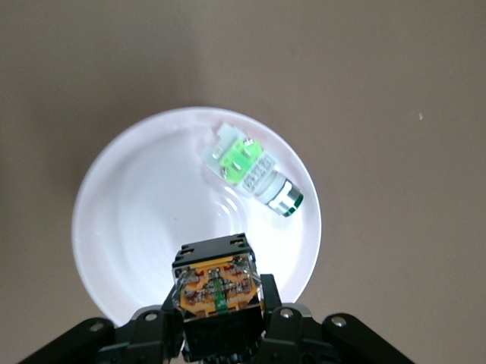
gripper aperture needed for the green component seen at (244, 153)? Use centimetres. 2.1
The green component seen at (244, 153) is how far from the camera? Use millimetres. 211
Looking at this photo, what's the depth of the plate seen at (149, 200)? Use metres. 0.229
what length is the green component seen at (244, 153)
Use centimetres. 3.4
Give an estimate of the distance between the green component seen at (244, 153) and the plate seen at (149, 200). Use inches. 3.3
